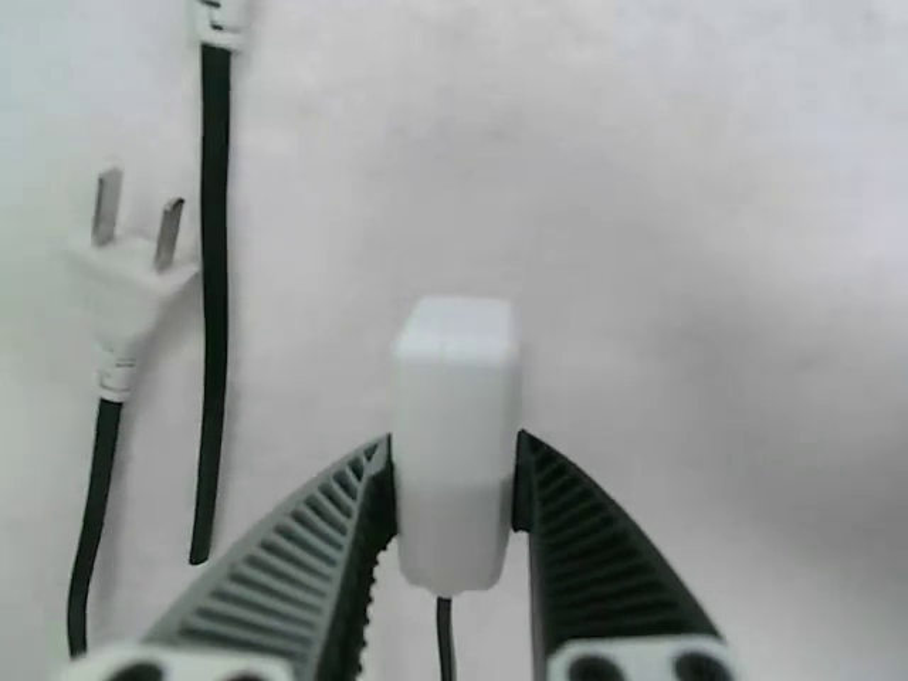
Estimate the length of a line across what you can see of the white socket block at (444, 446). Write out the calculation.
Actual size ~ 2.1 cm
Edges: (391, 445), (513, 449)
Size in the image = sqrt((513 - 391)**2 + (449 - 445)**2) = 122 px
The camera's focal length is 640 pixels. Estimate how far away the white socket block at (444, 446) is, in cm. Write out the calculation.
Depth = focal length * actual size / size in the image = 640 * 2.1 / 122 = 11.0 cm
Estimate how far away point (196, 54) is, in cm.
11.2
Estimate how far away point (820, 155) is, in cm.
12.1
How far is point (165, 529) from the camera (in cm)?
16.3
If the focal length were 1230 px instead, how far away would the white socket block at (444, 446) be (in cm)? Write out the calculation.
Depth = focal length * actual size / size in the image = 1230 * 2.1 / 122 = 21.2 cm
